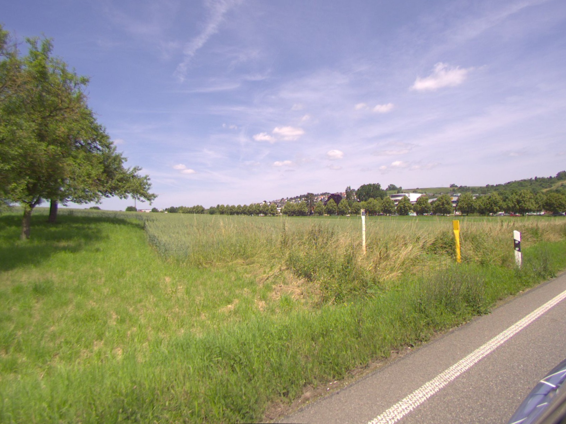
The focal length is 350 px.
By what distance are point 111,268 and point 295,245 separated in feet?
15.7

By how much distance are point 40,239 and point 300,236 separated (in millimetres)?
10363

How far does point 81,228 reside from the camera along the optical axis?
17.8m

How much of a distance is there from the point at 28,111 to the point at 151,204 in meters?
13.1

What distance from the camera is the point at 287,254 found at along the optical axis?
8629mm

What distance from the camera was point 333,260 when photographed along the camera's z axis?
784cm

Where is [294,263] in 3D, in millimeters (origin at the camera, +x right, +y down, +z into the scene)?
(257, 1132, 8138)

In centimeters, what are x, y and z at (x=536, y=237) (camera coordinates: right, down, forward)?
(966, 92, 1381)

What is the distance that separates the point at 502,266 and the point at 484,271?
2.33 ft

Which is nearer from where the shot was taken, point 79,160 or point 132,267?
point 132,267

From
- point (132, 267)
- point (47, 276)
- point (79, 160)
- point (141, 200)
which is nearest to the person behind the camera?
point (47, 276)

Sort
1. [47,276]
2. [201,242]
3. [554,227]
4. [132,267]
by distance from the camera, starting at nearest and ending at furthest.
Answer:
[47,276], [132,267], [201,242], [554,227]

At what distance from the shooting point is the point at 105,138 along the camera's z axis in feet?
68.5

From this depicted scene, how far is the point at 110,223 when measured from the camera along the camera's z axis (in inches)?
827

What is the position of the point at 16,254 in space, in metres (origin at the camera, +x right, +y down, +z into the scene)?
(-7.85, 1.20, 10.04)

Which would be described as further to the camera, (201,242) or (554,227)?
(554,227)

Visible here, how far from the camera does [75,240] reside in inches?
543

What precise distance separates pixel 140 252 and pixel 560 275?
1151cm

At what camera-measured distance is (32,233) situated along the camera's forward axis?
1503 cm

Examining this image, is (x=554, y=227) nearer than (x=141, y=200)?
Yes

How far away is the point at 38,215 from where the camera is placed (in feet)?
79.8

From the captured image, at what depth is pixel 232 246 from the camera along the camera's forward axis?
9.78 meters

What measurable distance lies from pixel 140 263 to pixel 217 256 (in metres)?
2.27
